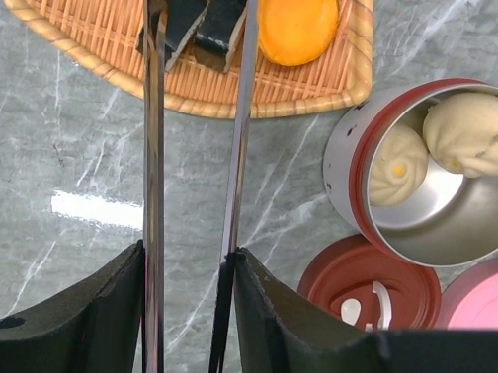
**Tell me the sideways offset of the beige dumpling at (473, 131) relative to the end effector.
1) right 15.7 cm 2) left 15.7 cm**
1)

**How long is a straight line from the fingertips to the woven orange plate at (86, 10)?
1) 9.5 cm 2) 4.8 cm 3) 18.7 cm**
3)

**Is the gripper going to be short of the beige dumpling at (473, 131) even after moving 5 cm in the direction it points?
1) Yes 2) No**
1)

